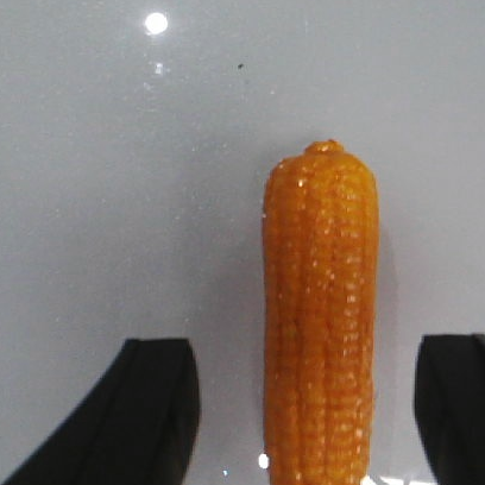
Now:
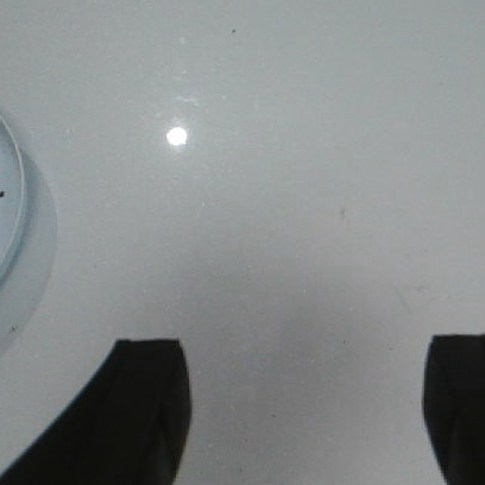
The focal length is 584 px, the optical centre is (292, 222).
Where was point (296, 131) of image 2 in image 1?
hidden
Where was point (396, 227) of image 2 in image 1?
hidden
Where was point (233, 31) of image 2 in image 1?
[238, 67]
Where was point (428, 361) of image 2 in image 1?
on the gripper
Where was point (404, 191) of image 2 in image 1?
hidden
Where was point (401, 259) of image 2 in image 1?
hidden
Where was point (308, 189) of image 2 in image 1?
hidden
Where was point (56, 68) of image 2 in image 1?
out of view
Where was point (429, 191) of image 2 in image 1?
out of view
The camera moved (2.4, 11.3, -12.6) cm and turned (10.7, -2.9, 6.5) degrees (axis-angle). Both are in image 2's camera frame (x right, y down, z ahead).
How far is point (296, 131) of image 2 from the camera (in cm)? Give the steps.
In image 1: hidden, so can't triangulate
Estimated depth ≈ 36.8 cm
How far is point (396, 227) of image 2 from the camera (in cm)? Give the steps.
In image 1: hidden, so can't triangulate
Estimated depth ≈ 34.1 cm
